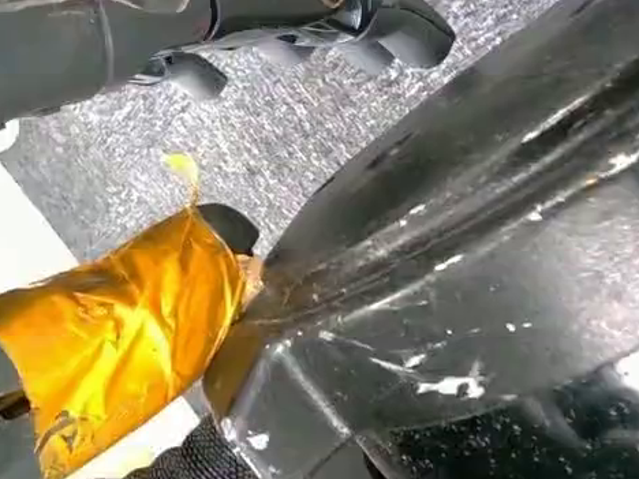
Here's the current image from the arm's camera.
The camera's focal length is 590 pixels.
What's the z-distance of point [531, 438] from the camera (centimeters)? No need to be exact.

about 7cm

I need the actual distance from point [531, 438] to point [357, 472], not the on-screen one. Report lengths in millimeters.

about 48mm

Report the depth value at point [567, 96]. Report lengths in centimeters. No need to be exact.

about 6cm

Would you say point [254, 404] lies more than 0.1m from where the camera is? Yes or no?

no

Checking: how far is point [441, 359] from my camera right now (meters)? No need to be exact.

about 0.06m

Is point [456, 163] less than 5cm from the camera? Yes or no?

no

